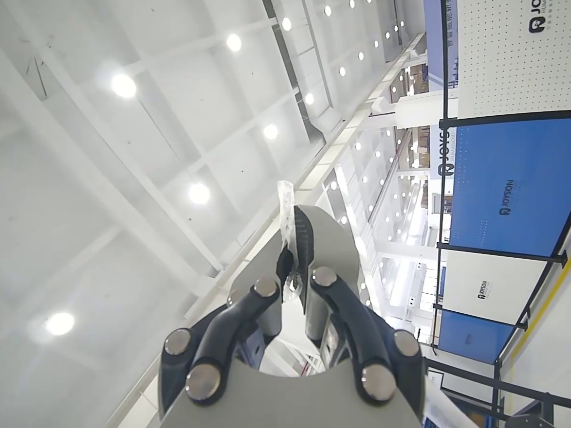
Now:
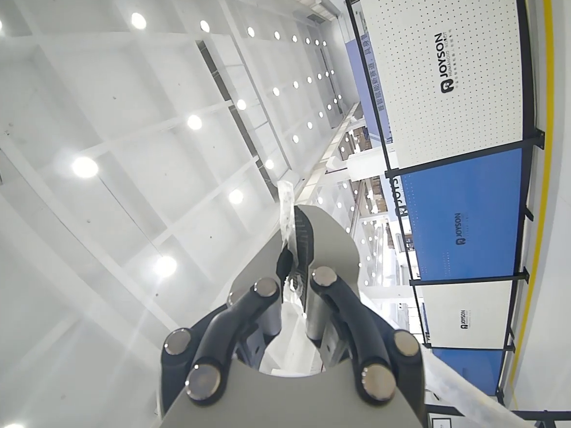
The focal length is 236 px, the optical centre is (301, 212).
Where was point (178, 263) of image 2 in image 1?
[211, 192]
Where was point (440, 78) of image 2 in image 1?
[530, 13]
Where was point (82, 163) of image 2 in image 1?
[121, 81]
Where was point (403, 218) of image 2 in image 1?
[447, 177]
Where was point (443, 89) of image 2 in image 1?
[531, 28]
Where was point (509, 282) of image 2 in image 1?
[544, 263]
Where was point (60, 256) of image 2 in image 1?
[107, 169]
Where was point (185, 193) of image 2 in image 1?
[221, 121]
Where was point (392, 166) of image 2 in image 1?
[449, 115]
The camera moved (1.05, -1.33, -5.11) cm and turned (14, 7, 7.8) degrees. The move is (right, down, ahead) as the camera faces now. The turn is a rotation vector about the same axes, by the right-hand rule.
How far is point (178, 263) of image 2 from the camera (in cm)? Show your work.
In image 1: (211, 192)
Lens distortion: small
With the camera's turn undone = (211, 192) rotated by (-14, -7, -7.8) degrees = (176, 266)
Disparity in y = 266 - 263 = 3 px, too small to triangulate
Depth ≈ 429.9 cm
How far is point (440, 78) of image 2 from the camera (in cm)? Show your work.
In image 1: (530, 13)
Lens distortion: too large to triangulate
Depth ≈ 163.5 cm
